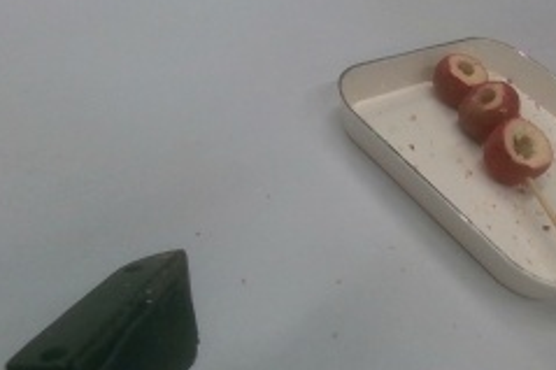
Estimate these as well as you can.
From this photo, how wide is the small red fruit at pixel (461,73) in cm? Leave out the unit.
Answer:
2.9
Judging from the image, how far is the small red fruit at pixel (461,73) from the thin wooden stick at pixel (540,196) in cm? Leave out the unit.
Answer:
8.0
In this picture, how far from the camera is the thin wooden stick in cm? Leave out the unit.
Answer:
24.1
